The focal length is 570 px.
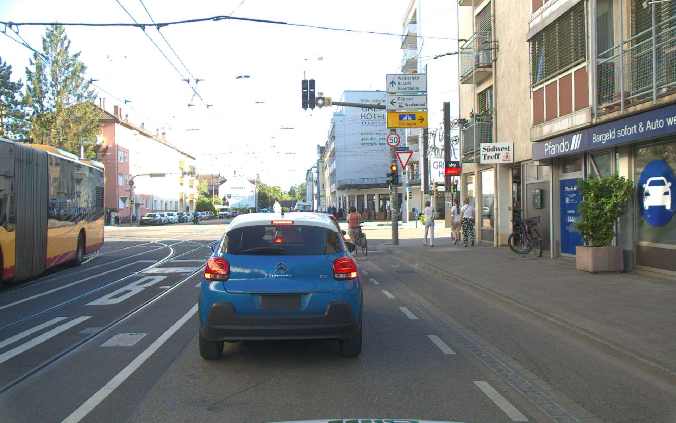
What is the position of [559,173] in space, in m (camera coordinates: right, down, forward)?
(5.60, -0.86, 14.75)

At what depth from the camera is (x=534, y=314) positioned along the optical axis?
8.08m

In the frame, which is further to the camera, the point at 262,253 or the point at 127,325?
the point at 127,325

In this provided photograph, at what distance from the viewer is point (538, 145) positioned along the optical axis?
14.7m

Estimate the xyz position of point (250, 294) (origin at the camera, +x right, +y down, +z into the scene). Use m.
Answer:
(-0.90, 0.79, 5.49)

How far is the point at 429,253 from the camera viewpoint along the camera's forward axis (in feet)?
57.1

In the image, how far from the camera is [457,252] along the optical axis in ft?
56.6

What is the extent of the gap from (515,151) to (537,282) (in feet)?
26.0

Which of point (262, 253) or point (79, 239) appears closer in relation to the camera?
point (262, 253)

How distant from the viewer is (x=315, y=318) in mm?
5454

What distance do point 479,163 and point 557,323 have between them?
1408 cm

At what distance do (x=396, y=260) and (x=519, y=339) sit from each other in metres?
10.4

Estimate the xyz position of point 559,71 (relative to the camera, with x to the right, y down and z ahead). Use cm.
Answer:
(498, -300, 1311)

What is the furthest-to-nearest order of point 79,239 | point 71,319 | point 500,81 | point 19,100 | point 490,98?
point 19,100 → point 490,98 → point 500,81 → point 79,239 → point 71,319

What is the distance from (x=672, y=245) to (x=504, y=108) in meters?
8.94

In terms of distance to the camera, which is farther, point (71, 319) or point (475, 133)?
point (475, 133)

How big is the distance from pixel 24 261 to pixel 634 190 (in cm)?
1227

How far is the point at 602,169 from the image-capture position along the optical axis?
41.7 ft

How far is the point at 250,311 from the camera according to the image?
5456 millimetres

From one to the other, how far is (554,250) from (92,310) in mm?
11192

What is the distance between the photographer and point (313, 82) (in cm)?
2295

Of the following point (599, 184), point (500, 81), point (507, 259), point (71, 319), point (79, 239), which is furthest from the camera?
point (500, 81)

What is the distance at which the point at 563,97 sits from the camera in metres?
13.2
